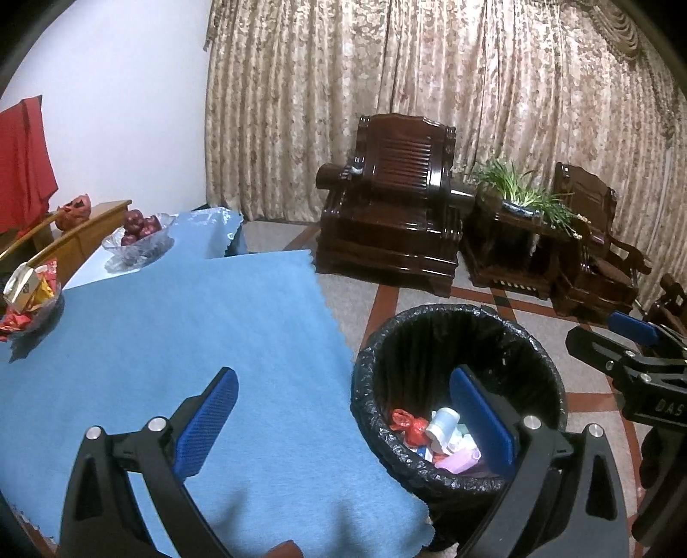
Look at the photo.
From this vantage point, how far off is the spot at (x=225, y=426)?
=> 11.1 inches, roughly.
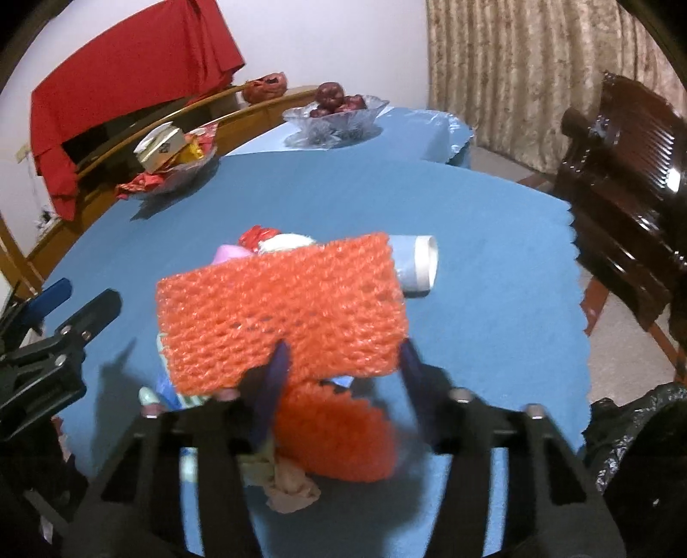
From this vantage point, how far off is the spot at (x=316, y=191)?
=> 16.0 inches, roughly.
